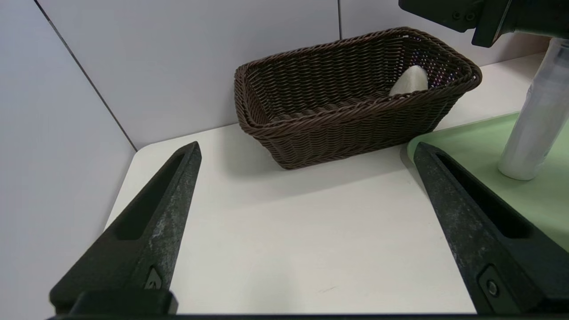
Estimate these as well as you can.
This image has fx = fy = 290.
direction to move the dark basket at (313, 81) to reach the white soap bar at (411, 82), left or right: right
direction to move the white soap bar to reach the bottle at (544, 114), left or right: right
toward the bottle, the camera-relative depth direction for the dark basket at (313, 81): closer
